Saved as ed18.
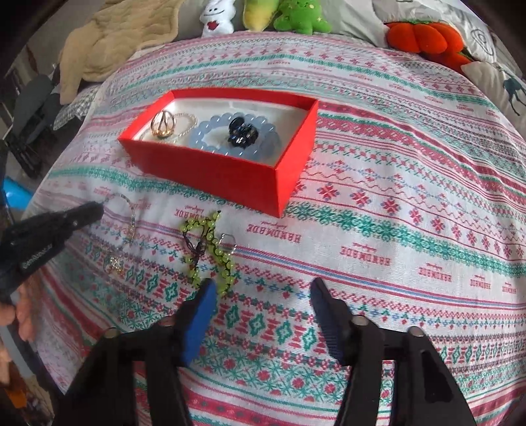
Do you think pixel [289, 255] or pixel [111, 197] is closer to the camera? pixel [289, 255]
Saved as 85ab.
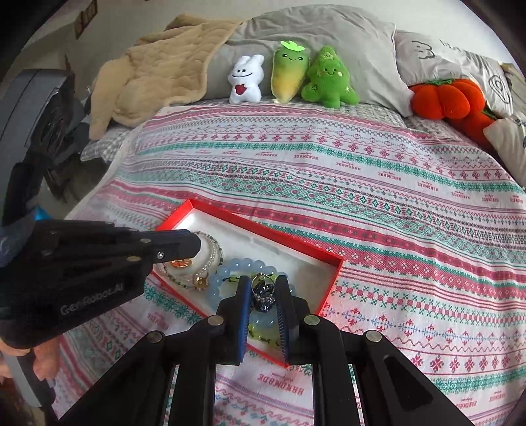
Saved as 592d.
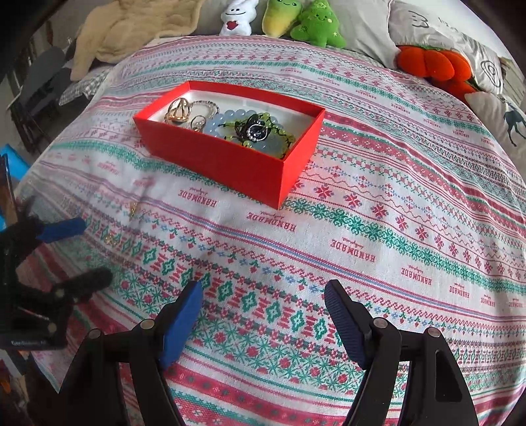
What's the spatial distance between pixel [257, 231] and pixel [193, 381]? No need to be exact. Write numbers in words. twelve centimetres
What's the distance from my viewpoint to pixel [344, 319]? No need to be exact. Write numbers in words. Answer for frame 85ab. sixteen centimetres
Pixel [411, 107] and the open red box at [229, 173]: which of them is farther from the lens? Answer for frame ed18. pixel [411, 107]
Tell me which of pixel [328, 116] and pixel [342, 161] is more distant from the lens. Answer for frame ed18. pixel [328, 116]
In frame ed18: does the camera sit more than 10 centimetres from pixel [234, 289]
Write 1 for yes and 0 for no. 1
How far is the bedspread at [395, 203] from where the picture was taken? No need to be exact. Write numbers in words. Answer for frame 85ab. twenty-four centimetres
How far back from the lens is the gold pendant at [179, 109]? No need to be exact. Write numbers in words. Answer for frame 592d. eighteen centimetres
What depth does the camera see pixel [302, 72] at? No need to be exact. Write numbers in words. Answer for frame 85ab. forty-five centimetres
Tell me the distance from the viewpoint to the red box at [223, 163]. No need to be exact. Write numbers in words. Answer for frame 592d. fifteen centimetres
